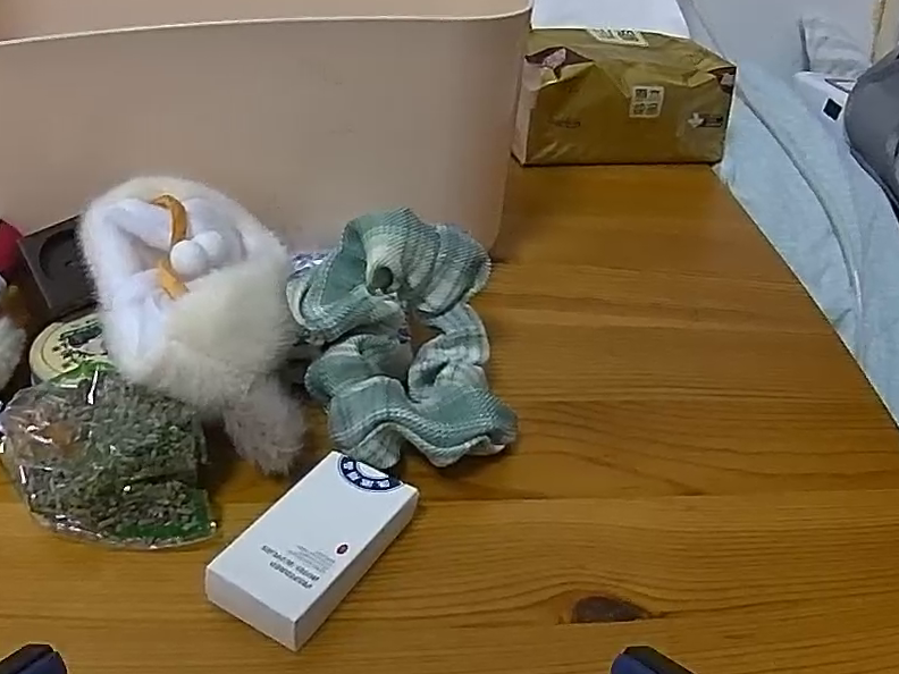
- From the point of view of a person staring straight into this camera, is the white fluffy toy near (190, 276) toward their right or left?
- right
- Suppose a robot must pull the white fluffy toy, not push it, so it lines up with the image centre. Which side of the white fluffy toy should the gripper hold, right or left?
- right
